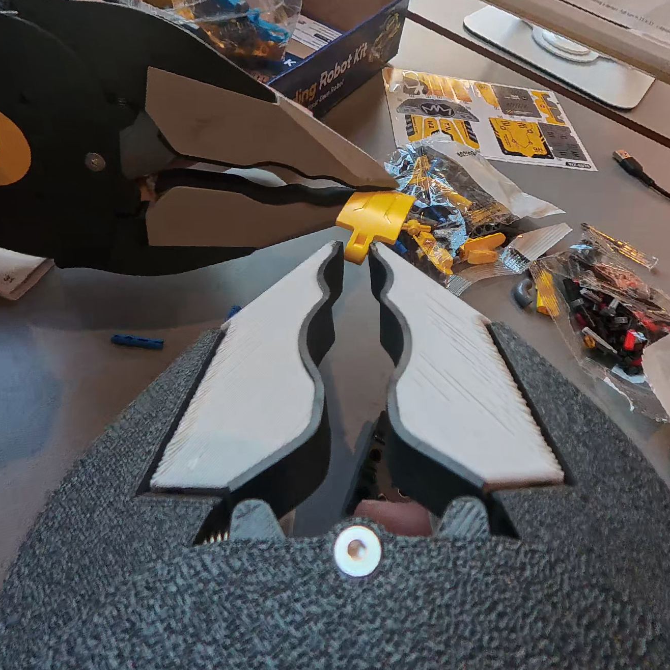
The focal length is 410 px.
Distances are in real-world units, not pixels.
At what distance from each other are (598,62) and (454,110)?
0.840 feet

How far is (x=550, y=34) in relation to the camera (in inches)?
17.47

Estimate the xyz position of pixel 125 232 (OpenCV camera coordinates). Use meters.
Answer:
(-0.077, -0.040, 0.155)

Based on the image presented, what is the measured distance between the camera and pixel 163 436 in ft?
0.245

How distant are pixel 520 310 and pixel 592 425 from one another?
8.06 inches

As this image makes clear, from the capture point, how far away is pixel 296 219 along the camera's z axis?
0.542ft

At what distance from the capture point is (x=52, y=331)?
21.6 centimetres

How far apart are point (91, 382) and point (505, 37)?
0.551 m

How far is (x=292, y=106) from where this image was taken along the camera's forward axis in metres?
0.140

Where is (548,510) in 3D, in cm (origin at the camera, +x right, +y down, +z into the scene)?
(3.2, 2.5, 6.2)

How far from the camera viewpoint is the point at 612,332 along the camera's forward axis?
253 millimetres

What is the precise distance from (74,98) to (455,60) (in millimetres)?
419

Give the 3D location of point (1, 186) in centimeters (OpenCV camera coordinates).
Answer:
(-10.6, -4.9, 13.4)

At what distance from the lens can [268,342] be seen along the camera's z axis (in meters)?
0.093

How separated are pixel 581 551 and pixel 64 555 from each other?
0.227 feet

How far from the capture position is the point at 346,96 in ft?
1.121

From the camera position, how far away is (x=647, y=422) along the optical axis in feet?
0.764

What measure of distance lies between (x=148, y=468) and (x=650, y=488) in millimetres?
78
